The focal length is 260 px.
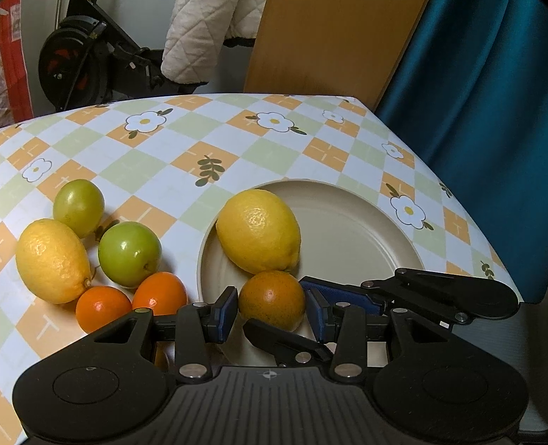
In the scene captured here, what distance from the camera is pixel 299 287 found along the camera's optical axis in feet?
0.520

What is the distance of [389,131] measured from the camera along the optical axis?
0.455 meters

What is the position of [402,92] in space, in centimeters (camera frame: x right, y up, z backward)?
(28.8, 29.3, -49.0)

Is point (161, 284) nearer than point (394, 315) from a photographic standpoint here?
No

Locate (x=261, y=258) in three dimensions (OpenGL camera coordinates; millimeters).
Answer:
(-8, -23, -167)

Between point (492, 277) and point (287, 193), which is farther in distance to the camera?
point (492, 277)

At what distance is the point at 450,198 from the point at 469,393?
41.6 centimetres

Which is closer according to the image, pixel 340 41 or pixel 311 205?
pixel 311 205

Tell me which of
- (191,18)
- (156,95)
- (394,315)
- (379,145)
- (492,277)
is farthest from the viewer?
(156,95)

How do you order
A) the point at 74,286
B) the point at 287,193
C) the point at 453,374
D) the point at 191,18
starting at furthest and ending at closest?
the point at 191,18
the point at 287,193
the point at 74,286
the point at 453,374

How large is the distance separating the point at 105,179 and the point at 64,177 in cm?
5.3

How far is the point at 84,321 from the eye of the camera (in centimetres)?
12.3

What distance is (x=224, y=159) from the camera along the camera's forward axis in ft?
0.923

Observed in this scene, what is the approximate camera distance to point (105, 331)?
7.2cm

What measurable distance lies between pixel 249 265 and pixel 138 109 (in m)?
0.295

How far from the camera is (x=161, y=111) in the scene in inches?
12.60

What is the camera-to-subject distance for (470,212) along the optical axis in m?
0.415

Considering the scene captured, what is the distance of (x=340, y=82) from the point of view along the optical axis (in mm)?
525

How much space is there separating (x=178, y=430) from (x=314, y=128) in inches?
15.38

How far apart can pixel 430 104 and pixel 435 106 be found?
0.039ft

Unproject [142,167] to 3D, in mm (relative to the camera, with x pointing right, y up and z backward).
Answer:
(-136, 58, -246)

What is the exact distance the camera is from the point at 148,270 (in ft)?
0.516

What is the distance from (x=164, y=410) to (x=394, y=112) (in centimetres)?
64.8
